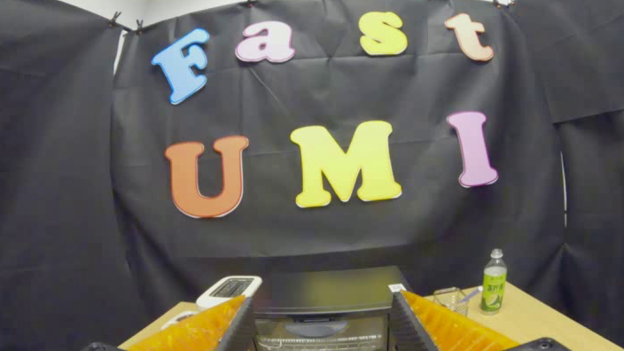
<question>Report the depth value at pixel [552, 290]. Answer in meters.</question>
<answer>0.835 meters.</answer>
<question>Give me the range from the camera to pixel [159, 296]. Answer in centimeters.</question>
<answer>93.7 centimeters.</answer>
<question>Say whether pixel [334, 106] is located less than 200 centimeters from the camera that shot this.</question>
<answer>Yes.</answer>
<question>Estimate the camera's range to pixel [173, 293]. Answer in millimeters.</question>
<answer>952 millimeters.</answer>
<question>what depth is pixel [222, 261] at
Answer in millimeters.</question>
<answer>932 millimeters.</answer>
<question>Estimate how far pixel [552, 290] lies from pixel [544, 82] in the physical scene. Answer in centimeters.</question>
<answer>106.9 centimeters.</answer>
